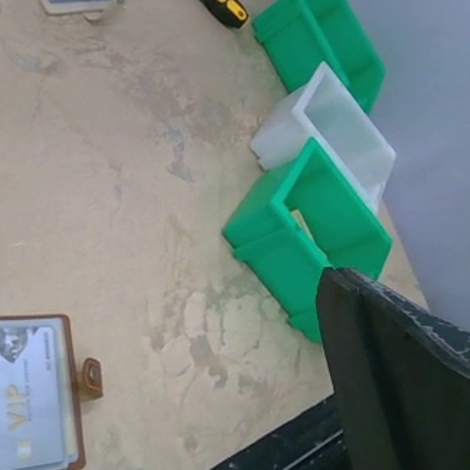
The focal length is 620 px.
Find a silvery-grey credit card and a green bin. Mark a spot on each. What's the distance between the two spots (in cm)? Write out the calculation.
Silvery-grey credit card: at (22, 433), depth ~ 38.8 cm
Green bin: at (306, 29), depth ~ 73.6 cm
Gap in the image plane ~ 41.8 cm
Depth gap = 73.6 - 38.8 = 34.8 cm
Distance = sqrt(gap in the image plane**2 + depth gap**2) = sqrt(41.8**2 + 34.8**2) = 54.4 cm
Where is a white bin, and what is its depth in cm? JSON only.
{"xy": [349, 133], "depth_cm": 72.9}
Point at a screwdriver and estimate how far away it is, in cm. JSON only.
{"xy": [225, 7], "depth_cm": 72.8}
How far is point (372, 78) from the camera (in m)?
0.812
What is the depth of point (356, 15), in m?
0.896
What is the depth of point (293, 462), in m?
0.543
